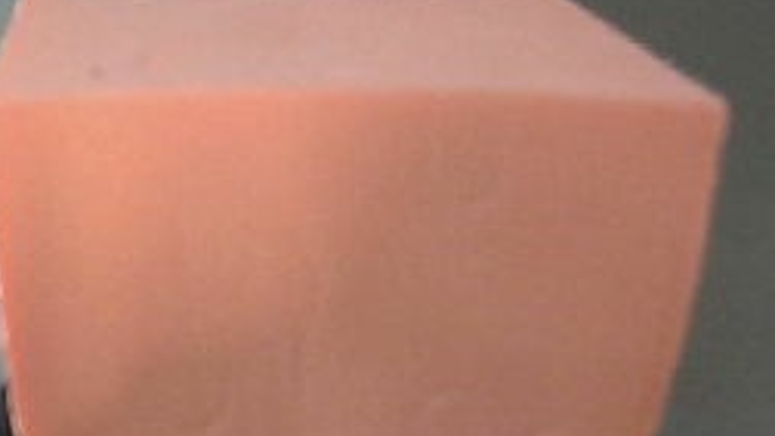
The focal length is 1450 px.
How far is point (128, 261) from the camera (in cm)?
11.9
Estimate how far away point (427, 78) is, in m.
0.120
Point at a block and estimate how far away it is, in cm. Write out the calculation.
Position in the image: (350, 245)
Endpoints: (7, 366), (677, 357)
Size in the image = √((677 − 7)² + (366 − 357)²) = 670 px
Real size ≈ 5.7 cm
Depth = focal length × real size ÷ size in the image = 1450 × 5.7 ÷ 670 = 12.3 cm
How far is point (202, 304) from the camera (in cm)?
12.1
